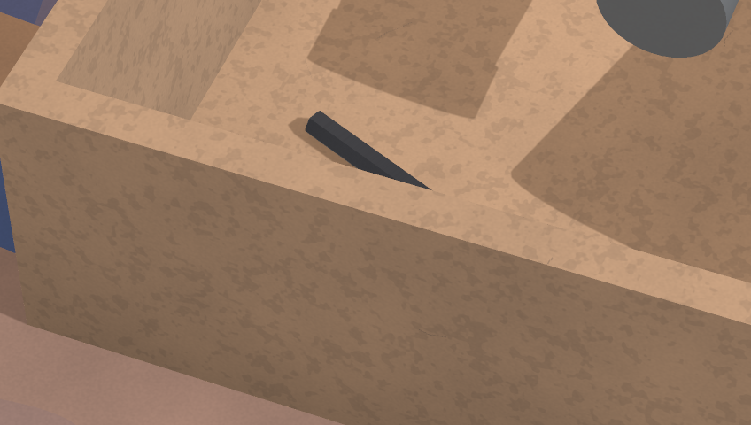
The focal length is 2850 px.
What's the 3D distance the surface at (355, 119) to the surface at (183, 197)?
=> approximately 10.3 cm
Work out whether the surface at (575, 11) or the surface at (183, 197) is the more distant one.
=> the surface at (575, 11)
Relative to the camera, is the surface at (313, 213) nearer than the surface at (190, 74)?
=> yes
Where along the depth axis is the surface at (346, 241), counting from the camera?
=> approximately 58.5 cm
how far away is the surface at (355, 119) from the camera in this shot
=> approximately 69.0 cm
